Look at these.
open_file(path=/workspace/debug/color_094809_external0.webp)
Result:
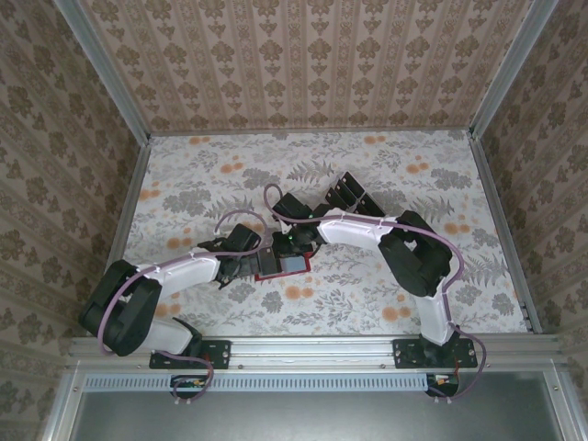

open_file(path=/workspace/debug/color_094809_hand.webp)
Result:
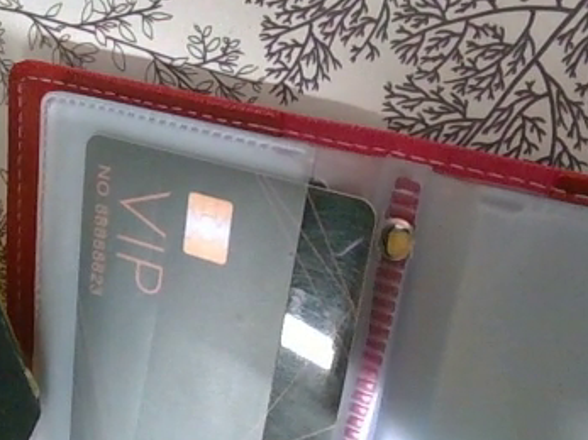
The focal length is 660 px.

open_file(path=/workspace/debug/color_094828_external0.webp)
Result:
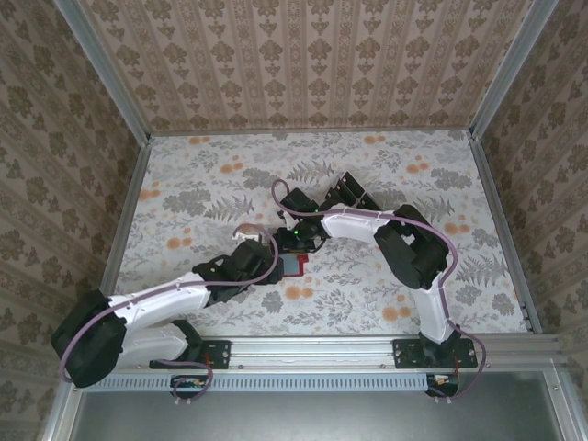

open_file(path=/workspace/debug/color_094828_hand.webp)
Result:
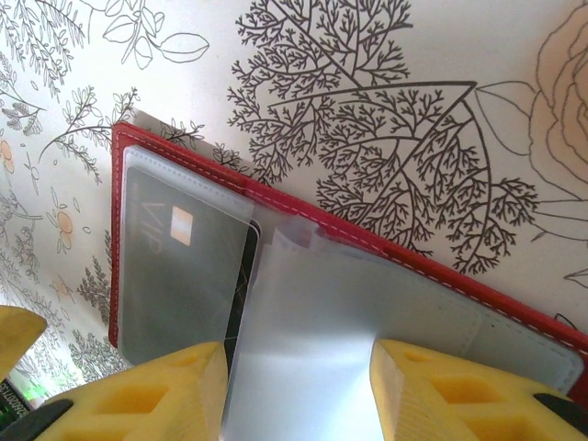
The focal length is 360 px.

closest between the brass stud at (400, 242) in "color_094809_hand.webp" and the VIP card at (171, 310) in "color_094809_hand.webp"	brass stud
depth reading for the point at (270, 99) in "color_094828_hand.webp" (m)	0.10
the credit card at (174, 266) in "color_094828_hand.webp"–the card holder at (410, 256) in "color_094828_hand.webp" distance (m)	0.08
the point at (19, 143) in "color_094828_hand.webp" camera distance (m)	0.18
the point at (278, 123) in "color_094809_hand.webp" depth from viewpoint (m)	0.11
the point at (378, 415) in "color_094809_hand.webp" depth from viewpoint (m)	0.11
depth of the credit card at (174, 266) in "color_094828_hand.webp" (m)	0.12
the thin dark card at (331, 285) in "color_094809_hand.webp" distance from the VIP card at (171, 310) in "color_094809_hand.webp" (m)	0.03
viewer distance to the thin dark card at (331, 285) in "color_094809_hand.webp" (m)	0.11
